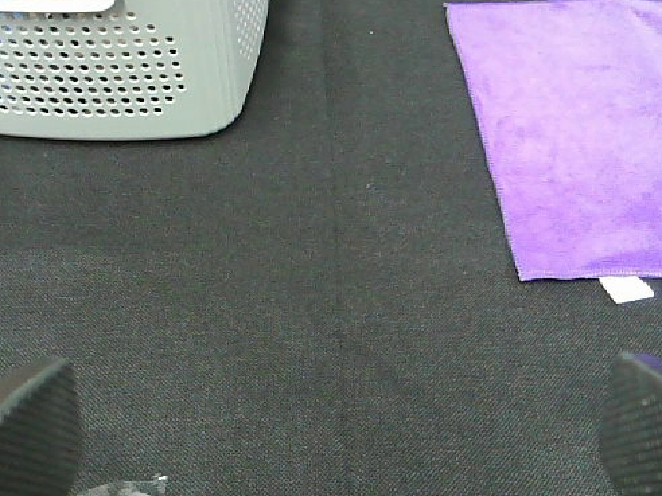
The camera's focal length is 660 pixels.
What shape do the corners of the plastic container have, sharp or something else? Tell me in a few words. Rounded corners
How far is pixel (x=471, y=316) away from pixel (x=366, y=246)? [mm] A rough figure will do. Number only. 72
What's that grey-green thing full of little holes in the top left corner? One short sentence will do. It is a plastic basket.
Report the depth value at the towel at (x=626, y=139). [mm] A rough figure will do. Number only. 443
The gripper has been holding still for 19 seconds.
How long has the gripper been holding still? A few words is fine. 19 seconds
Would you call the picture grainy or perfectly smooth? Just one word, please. Grainy
how far between pixel (x=470, y=67) and pixel (x=528, y=309)
[mm] A rough figure will do. Number only. 212
How far is it from pixel (x=311, y=59) over to the towel at (x=626, y=139)? [mm] A rough figure will do. Number only. 230
